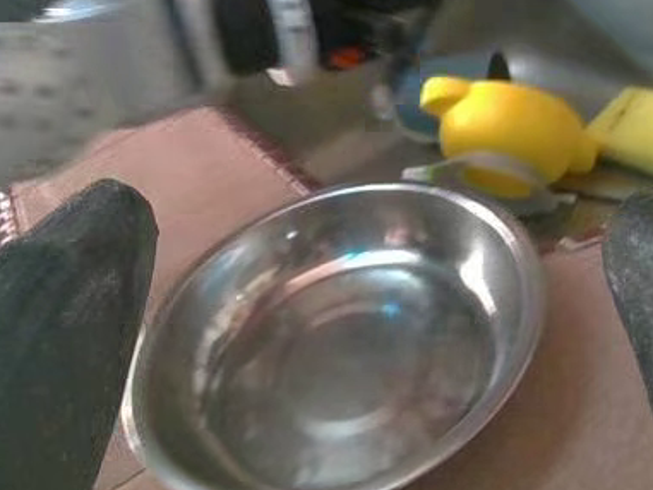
I'd like to know the width of the bowl seen at (x=340, y=357). Report lengths in cm.
14.5
Find the depth of the bowl seen at (x=340, y=357). Report lengths in cm.
25.3
